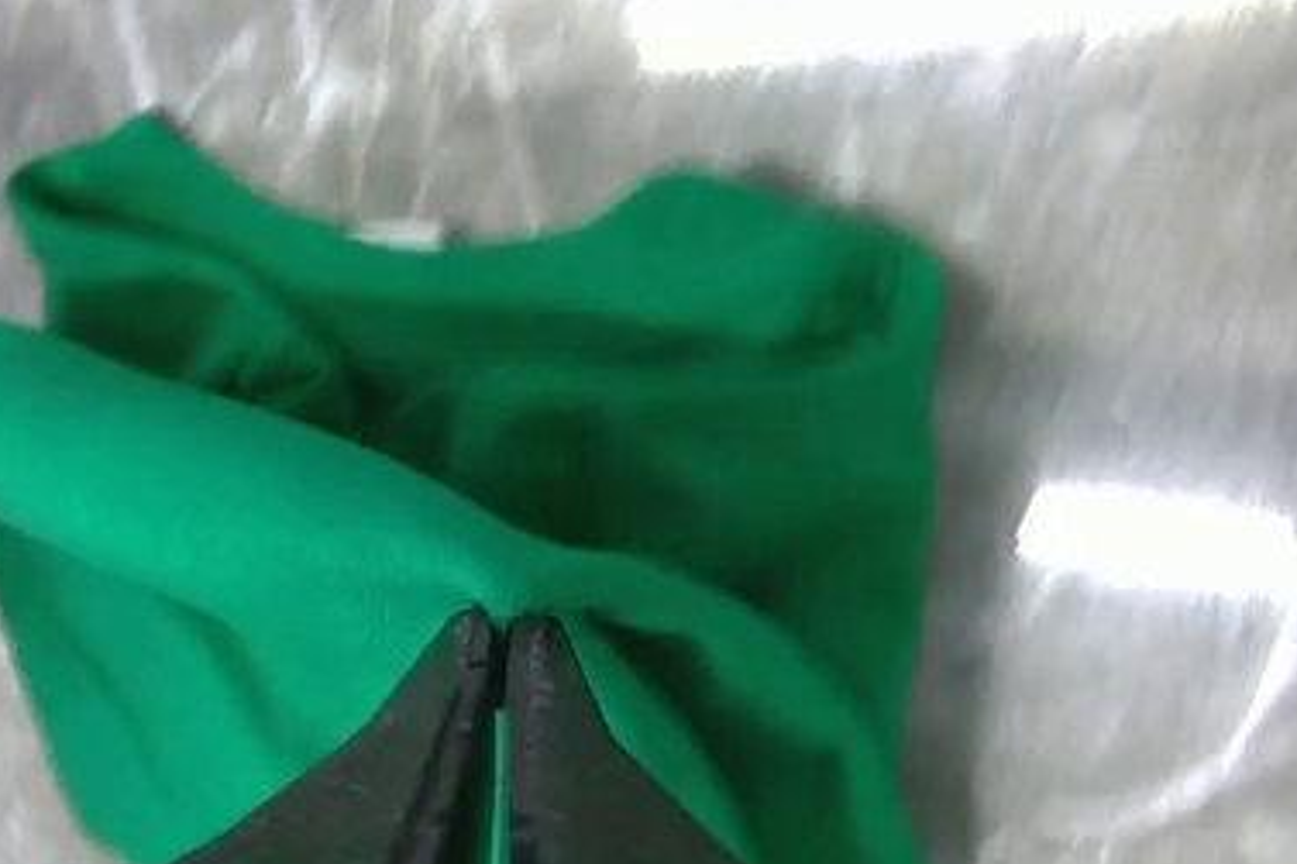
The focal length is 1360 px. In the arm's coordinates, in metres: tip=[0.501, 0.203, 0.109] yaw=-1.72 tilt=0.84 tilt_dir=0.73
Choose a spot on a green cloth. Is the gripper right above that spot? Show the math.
Green cloth: at (744, 411)
Where the gripper would land: (866, 444)
Offset right in the picture ≈ -0.019 m
Offset up in the picture ≈ 0.002 m
Picture right, in the arm's axes = (cos(yaw), sin(yaw)) = (cos(-1.72), sin(-1.72)) = (-0.149, -0.989)
Picture up, in the arm's axes = (-sin(yaw), cos(yaw)) = (0.989, -0.149)
Move = offset right · picture right + offset up · picture up = -0.019 · (-0.149, -0.989) + 0.002 · (0.989, -0.149) = (0.005, 0.018) m
Goal = tip + move = (0.501, 0.203) + (0.005, 0.018) = (0.506, 0.221) m
Distance to move = √(0.005² + 0.018²) = 0.019 m
Lined up (within 0.02 m)? 0.019 < 0.02, so yes
